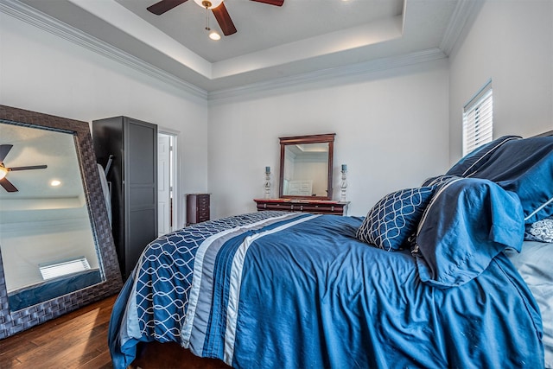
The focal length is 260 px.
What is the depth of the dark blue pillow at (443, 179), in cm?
156.7
